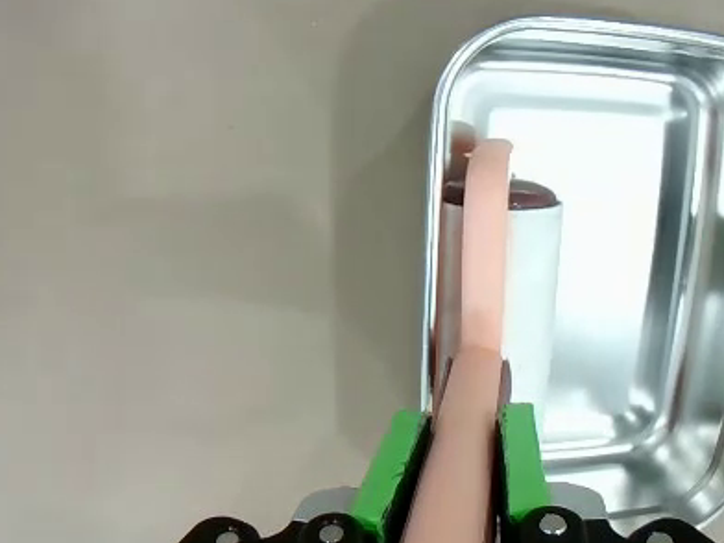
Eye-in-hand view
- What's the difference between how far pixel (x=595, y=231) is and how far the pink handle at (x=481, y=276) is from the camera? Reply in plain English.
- Pixel (x=595, y=231) sits deeper in the scene than the pink handle at (x=481, y=276), by 71 mm.
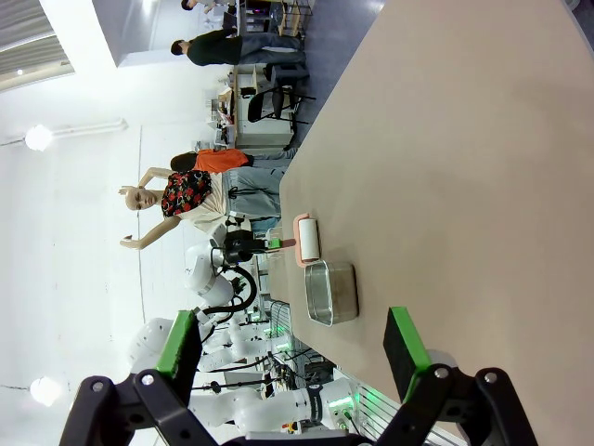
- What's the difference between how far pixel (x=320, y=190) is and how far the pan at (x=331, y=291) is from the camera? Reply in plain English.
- Pixel (x=320, y=190) sits deeper in the scene than the pan at (x=331, y=291), by 205 mm.
